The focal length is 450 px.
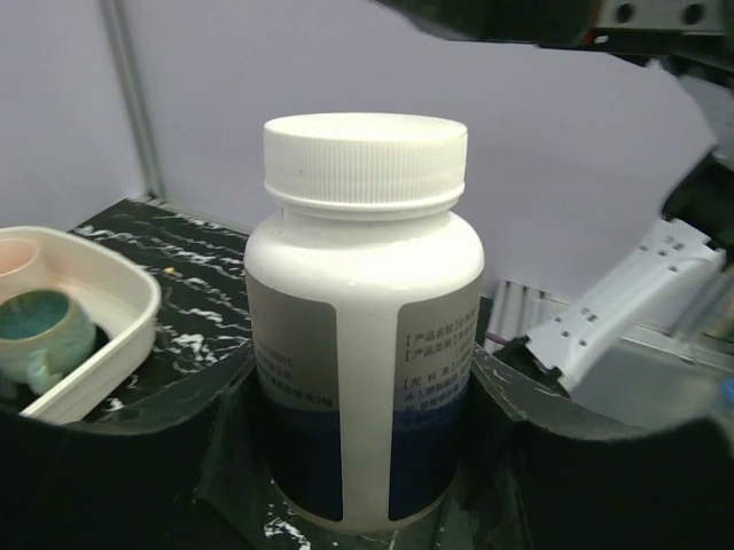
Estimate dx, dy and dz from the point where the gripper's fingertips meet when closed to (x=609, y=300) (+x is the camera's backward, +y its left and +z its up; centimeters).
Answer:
(-28.0, -23.5, -0.2)

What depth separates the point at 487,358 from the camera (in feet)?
0.364

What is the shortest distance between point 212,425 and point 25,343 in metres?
0.538

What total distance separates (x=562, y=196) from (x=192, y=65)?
63.8 centimetres

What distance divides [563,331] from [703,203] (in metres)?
0.169

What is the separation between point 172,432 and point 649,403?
70.6 centimetres

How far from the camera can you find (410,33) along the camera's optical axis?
606mm

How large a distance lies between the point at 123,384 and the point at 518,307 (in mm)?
593

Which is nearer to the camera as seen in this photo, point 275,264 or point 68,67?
point 275,264

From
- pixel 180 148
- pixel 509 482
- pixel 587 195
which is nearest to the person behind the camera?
pixel 509 482

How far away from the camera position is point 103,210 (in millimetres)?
847

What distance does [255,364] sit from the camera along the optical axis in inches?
4.12

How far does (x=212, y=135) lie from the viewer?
81.7cm

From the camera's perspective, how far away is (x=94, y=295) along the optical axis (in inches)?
25.41

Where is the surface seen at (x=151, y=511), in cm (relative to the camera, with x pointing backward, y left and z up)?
(-6.0, 3.0, -3.2)

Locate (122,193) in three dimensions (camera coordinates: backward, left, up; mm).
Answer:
(-880, 489, 171)

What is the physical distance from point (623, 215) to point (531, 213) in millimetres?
129

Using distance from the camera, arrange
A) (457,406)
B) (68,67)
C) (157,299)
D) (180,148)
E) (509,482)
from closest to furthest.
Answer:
1. (509,482)
2. (457,406)
3. (157,299)
4. (68,67)
5. (180,148)

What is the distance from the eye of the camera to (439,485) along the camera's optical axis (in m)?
0.104

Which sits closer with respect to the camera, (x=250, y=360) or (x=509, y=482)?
(x=509, y=482)

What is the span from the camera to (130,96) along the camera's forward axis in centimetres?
80.9

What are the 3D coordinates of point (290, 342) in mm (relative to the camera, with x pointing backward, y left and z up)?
(-83, 15, -12)

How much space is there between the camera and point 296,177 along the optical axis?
0.247ft

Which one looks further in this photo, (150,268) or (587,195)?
(150,268)

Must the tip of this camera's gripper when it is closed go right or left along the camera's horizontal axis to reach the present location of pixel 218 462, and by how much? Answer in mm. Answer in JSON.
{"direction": "left", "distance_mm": 25}

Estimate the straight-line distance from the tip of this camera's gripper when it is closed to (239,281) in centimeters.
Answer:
61.6

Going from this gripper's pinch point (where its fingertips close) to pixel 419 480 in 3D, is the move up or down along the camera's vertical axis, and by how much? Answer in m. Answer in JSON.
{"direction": "down", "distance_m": 0.025}
